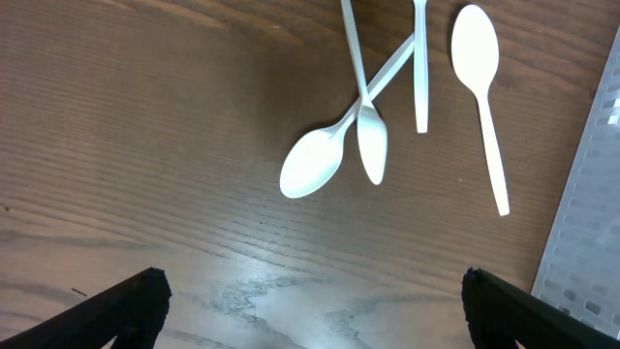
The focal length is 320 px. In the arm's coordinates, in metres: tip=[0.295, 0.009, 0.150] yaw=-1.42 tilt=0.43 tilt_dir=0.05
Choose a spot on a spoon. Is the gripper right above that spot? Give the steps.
Spoon: pixel (475, 38)
Spot straight below the gripper: (301, 210)
Gap right in the picture ≈ 0.132 m
Gap up in the picture ≈ 0.137 m
Picture right, in the arm's axes = (cos(yaw), sin(yaw)) = (cos(-1.42), sin(-1.42)) = (0.150, -0.989)
Picture up, in the arm's axes = (-sin(yaw), cos(yaw)) = (0.989, 0.150)
Move = gap right · picture right + gap up · picture up = 0.132 · (0.150, -0.989) + 0.137 · (0.989, 0.150) = (0.155, -0.110) m
Target = tip + move = (0.295, 0.009) + (0.155, -0.110) = (0.450, -0.101) m
Length of the move = √(0.155² + (-0.110)²) = 0.190 m
Lined up (within 0.02 m)? 0.190 ≥ 0.02, so no
